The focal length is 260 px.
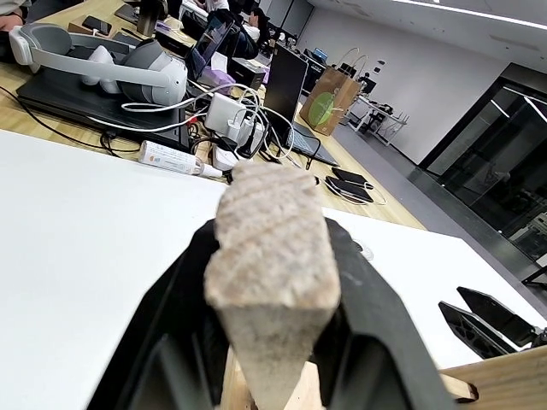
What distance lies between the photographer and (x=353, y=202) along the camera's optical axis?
76.7cm

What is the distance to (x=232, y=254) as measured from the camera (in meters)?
0.064

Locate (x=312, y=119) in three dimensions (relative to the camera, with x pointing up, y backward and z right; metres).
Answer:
(0.476, -1.333, 0.208)

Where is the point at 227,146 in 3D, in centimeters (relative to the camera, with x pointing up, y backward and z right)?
(13.5, -53.6, -9.2)

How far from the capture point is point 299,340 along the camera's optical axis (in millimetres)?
64

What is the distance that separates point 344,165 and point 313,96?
51.7cm

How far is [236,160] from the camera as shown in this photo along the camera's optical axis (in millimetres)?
548

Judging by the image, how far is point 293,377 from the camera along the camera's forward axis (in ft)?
0.260

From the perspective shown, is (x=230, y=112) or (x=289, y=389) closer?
(x=289, y=389)

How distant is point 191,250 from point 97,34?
39.76 inches

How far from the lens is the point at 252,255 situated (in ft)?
0.209

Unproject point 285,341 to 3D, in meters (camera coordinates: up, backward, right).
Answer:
(-0.032, -0.065, 0.003)

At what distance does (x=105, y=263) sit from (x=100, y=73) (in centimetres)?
37.5

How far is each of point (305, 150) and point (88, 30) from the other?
2.448 feet

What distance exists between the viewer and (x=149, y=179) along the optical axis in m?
0.399

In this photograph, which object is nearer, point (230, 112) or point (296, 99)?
point (230, 112)

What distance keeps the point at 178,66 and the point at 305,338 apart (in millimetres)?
615

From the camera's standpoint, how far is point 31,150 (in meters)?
0.332

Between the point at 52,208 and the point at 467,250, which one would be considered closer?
the point at 52,208

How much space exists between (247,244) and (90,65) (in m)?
0.551

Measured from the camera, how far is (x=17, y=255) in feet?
0.768

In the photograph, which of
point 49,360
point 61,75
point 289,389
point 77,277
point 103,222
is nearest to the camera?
point 289,389

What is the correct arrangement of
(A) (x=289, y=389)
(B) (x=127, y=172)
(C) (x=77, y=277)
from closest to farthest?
1. (A) (x=289, y=389)
2. (C) (x=77, y=277)
3. (B) (x=127, y=172)
